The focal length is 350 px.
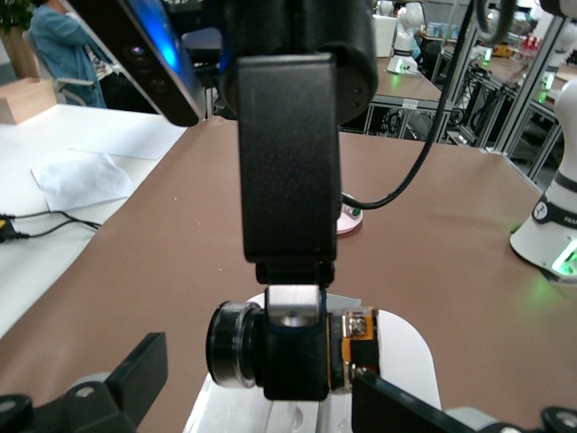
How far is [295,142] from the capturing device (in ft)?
0.487

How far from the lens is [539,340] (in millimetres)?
618

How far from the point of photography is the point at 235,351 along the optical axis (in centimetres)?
18.3

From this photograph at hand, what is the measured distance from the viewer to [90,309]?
589 millimetres

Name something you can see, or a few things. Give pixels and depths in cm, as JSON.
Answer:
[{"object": "switch", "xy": [297, 347], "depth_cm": 16.9}]

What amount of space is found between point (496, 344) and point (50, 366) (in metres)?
0.712

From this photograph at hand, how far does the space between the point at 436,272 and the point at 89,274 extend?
0.695 meters

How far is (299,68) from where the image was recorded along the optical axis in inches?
5.83

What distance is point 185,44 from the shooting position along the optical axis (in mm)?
181

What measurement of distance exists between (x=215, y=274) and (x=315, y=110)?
57.9cm

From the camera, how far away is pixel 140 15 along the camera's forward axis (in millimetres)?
150

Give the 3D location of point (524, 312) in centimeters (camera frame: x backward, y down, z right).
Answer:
(-67.0, 17.8, 45.1)

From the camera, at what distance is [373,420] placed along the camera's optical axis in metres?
0.135

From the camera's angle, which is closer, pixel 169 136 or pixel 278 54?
pixel 278 54

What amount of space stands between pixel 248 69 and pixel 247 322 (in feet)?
0.417

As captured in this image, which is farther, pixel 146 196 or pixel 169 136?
pixel 169 136

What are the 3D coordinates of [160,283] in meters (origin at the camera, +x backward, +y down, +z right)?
(-0.651, 0.118, -0.243)

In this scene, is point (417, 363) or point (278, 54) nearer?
point (278, 54)
